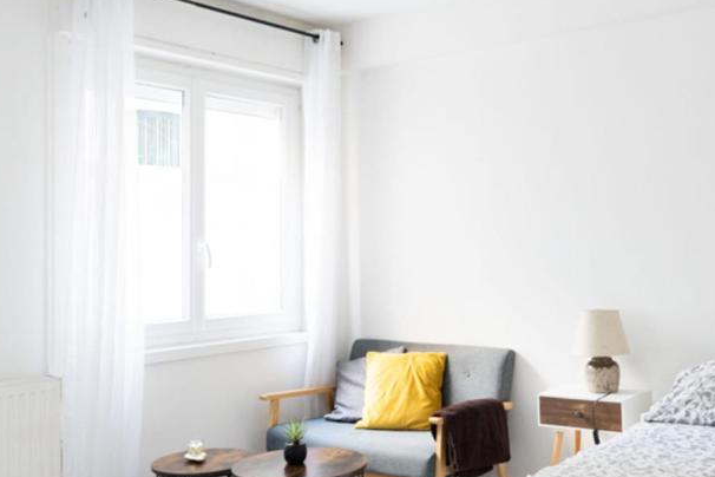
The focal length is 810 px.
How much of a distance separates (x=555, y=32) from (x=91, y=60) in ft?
7.04

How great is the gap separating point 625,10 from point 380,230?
1843mm

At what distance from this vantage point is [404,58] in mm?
4603

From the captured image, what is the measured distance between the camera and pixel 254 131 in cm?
472

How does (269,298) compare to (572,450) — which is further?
(269,298)

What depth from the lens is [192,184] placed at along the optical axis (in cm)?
436

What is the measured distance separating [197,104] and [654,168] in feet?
7.68

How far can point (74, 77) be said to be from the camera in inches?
144

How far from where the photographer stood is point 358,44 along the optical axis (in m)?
4.83

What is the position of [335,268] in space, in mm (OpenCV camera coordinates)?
(-121, 178, 4738)

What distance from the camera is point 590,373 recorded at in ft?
11.8

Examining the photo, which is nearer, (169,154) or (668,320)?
(668,320)

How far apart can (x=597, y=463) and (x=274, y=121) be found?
298cm

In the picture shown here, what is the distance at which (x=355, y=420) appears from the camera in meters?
4.29

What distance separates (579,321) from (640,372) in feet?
1.29

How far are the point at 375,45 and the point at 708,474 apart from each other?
3185mm

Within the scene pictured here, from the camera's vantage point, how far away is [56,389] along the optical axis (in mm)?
3505

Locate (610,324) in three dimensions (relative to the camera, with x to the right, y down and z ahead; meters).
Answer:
(1.16, 0.39, 3.59)

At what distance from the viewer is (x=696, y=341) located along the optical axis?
3.51m

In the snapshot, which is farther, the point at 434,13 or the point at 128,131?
the point at 434,13

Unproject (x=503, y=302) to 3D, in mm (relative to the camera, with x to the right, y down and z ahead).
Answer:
(777, 342, 4240)
